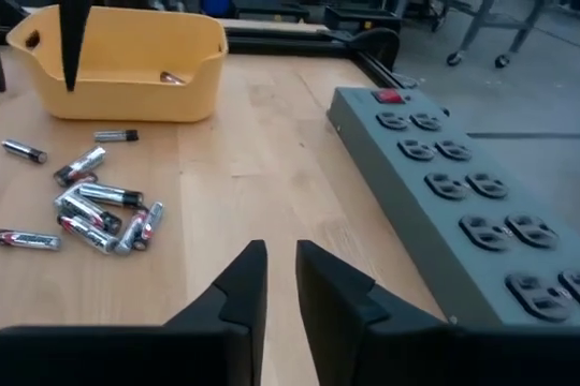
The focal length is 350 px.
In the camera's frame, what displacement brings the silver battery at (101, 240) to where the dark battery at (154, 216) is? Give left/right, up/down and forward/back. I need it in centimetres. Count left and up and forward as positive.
[-3.0, 1.6, 2.5]
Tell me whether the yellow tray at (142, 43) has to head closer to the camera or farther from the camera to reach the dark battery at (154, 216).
closer
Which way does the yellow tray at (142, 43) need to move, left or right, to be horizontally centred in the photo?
right
